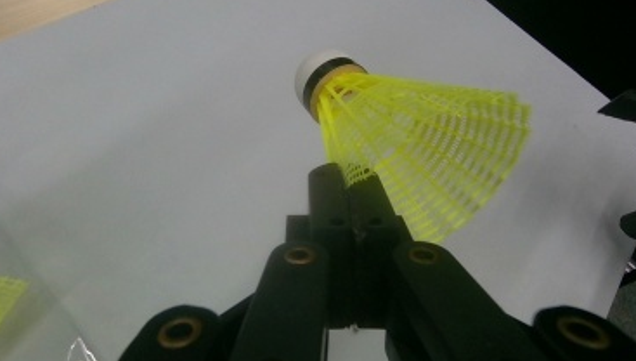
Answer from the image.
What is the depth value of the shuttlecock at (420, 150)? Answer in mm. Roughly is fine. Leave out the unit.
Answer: 110
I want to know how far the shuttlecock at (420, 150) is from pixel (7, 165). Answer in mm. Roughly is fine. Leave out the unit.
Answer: 272
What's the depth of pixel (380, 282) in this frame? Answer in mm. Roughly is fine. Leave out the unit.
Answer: 81
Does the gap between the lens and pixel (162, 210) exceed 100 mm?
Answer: Yes.
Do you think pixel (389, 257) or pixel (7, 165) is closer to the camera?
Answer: pixel (389, 257)
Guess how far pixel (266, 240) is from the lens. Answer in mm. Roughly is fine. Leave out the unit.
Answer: 273
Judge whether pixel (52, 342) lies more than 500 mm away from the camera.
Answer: No.
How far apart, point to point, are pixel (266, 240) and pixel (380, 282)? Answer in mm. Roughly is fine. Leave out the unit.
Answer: 201
